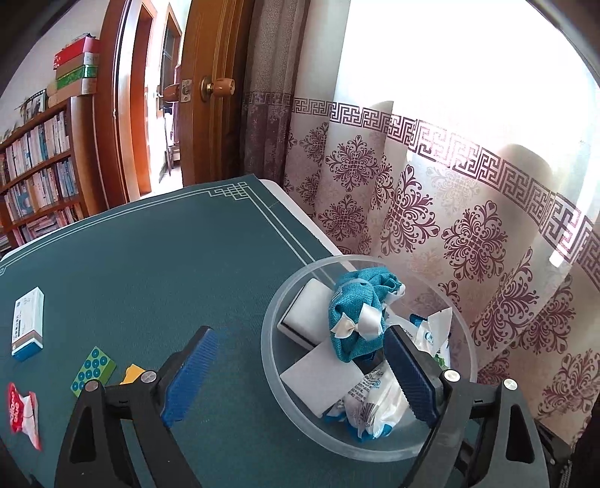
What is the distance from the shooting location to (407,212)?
30.1 cm

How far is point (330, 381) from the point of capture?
0.152m

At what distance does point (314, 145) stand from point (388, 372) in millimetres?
654

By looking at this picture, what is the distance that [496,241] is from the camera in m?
0.256

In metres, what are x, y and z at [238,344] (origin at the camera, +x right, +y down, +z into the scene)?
(-0.061, 0.078, 0.209)

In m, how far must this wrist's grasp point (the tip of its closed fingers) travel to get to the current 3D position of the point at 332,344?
0.045

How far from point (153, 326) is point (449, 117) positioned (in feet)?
1.393

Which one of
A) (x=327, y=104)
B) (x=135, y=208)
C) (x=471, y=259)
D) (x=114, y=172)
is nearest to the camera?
(x=471, y=259)

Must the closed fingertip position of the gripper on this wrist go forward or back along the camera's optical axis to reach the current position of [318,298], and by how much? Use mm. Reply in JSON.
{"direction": "forward", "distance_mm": 82}

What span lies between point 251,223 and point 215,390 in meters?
0.252

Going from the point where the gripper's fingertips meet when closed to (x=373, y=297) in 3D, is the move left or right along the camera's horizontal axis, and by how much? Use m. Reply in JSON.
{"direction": "right", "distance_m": 0.055}

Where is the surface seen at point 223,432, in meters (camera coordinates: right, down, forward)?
(-0.064, 0.137, 0.144)

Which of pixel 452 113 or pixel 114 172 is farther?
pixel 114 172

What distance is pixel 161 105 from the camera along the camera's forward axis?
1.862 m

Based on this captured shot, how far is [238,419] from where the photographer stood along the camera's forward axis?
0.155 metres

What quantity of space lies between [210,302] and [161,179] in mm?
2846

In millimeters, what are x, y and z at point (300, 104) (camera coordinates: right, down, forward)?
(-4, -465, 557)

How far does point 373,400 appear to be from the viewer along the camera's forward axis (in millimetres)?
136

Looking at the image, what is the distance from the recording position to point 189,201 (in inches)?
15.19

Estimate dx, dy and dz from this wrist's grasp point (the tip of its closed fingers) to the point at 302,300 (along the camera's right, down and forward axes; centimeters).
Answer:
(0.1, -0.2, 7.5)

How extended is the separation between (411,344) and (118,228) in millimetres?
433

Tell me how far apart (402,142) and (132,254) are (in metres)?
0.464

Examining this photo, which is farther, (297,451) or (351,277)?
(351,277)

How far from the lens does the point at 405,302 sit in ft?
0.887

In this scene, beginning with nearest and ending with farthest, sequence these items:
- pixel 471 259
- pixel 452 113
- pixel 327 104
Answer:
pixel 452 113 → pixel 471 259 → pixel 327 104

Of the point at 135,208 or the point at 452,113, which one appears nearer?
the point at 452,113

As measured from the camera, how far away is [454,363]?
19.5cm
